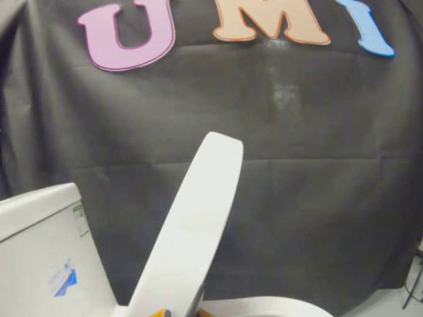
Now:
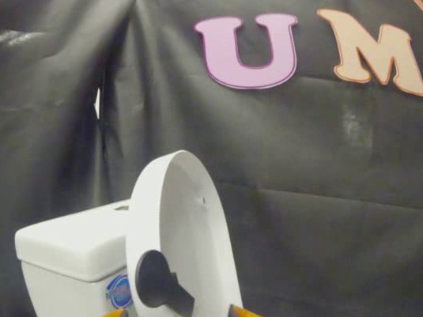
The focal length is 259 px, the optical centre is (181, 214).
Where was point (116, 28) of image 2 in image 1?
[2, 38]
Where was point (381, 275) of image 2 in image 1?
[309, 234]
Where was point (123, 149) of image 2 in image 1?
[15, 152]
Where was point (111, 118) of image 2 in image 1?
[3, 124]
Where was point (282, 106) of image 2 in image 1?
[166, 79]
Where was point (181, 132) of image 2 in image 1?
[72, 124]
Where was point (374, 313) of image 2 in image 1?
[316, 276]
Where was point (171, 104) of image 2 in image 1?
[58, 99]
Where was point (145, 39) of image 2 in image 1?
[33, 41]
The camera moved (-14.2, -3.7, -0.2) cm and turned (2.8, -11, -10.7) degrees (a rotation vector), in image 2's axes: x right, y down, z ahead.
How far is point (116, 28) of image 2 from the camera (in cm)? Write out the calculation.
Same point in image 1: (2, 38)
Lens distortion: too large to triangulate
Estimated depth ~ 60.0 cm
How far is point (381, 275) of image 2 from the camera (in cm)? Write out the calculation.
Same point in image 1: (309, 234)
Lens distortion: too large to triangulate
Estimated depth ~ 61.1 cm
